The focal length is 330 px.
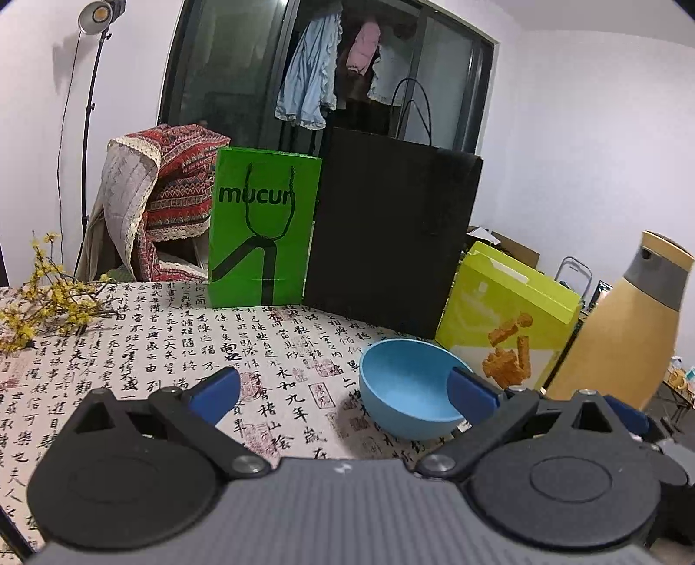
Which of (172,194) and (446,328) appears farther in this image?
(172,194)

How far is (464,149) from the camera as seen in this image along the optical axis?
2492 millimetres

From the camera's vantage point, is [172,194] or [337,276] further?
[172,194]

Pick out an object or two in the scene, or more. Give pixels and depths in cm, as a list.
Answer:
- blue bowl [408,391]: 42.7 cm
- black paper bag [391,235]: 54.6 cm
- calligraphy-print tablecloth [174,348]: 43.0 cm
- yellow-green snack box [504,322]: 46.1 cm

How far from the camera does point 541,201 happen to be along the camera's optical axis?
2302 mm

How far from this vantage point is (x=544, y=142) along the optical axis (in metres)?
2.175

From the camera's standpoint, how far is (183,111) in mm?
1570

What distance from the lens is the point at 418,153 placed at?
0.492m

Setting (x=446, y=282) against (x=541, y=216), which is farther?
(x=541, y=216)

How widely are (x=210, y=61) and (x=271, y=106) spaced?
51.2 centimetres

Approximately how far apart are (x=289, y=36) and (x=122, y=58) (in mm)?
1032

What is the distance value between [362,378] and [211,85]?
6.565 ft

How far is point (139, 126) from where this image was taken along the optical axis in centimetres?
137.2

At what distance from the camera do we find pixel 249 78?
1.650m

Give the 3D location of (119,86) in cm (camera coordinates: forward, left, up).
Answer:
(115.9, 120.7, 107.9)

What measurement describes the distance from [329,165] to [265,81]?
1652 millimetres

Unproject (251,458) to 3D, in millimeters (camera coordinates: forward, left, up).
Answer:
(61, 20, -36)

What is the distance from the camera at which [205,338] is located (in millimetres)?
469
